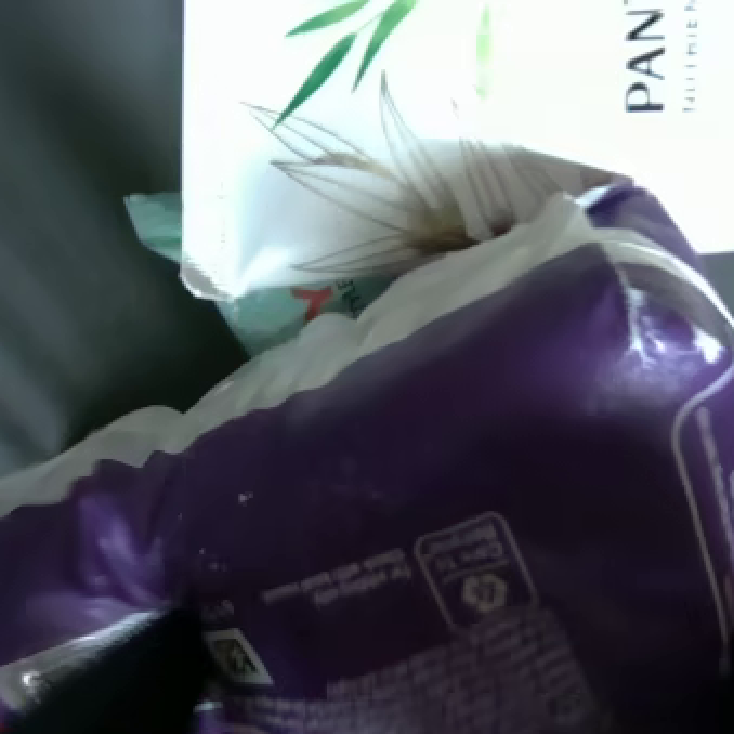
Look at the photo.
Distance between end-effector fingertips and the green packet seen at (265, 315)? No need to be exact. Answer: Approximately 2 inches.
